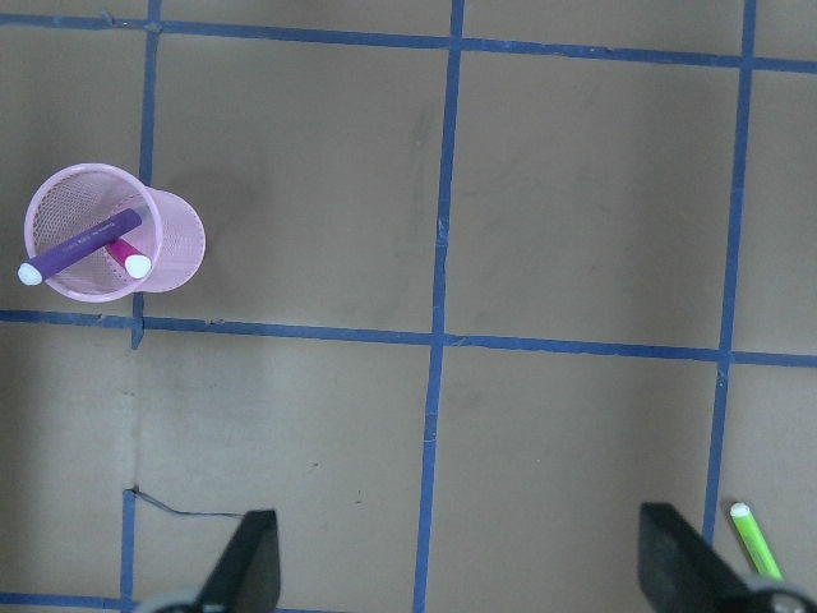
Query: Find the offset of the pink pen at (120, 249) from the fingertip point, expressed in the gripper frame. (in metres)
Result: 0.212 meters to the left, 0.069 meters up, 0.256 meters forward
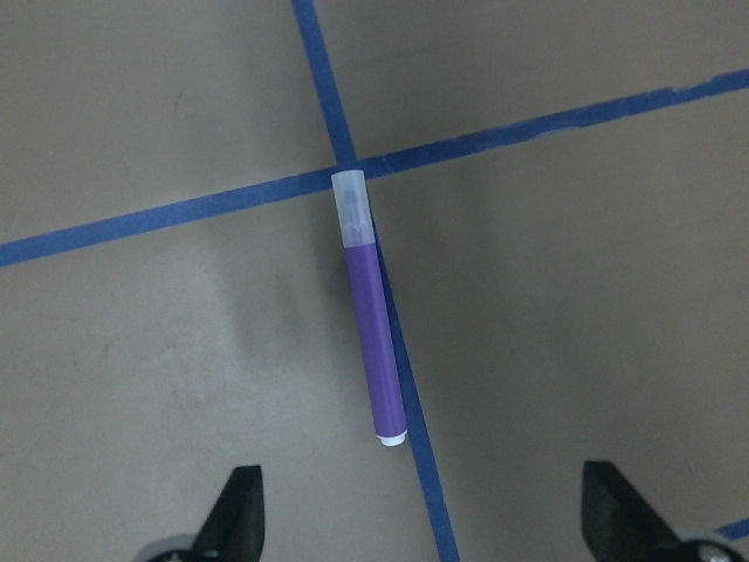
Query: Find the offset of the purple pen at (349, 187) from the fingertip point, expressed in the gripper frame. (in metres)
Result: 0.027 meters to the left, 0.091 meters up, 0.106 meters forward
